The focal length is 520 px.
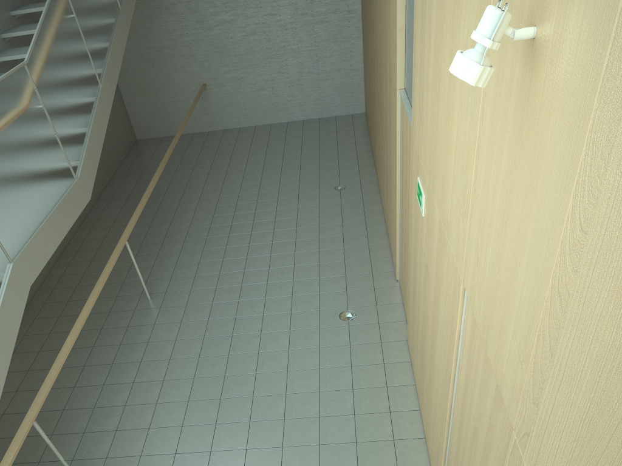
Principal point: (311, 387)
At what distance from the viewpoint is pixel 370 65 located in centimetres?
773

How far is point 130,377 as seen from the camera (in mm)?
5415

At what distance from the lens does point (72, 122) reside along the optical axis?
5.10 metres

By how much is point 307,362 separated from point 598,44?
168 inches

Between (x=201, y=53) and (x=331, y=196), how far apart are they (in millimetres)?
4393

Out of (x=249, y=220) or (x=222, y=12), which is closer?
(x=249, y=220)

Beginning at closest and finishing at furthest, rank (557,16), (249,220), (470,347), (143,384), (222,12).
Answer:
(557,16) < (470,347) < (143,384) < (249,220) < (222,12)

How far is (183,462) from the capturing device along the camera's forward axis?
4.54 metres

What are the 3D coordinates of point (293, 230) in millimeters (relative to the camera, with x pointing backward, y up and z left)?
(-7214, 2189, 250)

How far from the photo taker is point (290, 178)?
846 cm

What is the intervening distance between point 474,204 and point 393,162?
3569 mm

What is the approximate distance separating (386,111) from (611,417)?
562 cm

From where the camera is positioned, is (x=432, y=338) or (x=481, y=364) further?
(x=432, y=338)

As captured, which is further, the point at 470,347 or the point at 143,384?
the point at 143,384

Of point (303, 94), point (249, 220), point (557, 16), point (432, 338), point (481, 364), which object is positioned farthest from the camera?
point (303, 94)

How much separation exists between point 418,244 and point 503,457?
2.29 metres

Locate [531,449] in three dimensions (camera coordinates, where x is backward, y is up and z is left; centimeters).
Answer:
(-167, -20, -71)

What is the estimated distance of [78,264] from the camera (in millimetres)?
7257

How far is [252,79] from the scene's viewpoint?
9830 mm

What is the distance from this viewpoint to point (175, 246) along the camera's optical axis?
7287mm

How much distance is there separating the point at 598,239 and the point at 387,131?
5.42m

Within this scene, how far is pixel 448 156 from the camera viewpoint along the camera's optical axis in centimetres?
262

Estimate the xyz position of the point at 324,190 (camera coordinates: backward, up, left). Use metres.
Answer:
(-7.98, 3.04, -0.20)
